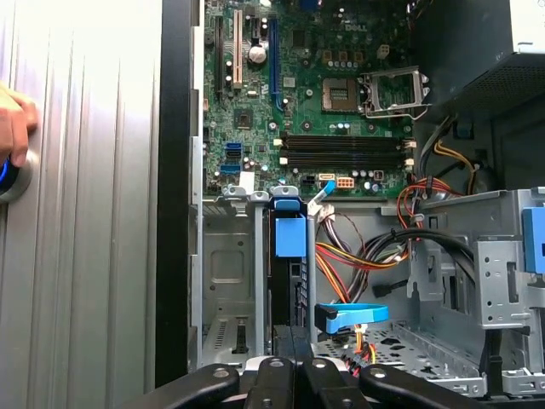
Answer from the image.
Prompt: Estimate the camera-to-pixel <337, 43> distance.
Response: 39.2 centimetres

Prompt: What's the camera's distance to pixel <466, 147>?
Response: 40.5 centimetres

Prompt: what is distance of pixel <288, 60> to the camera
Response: 38.6 centimetres

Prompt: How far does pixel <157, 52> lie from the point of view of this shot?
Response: 39.4 centimetres

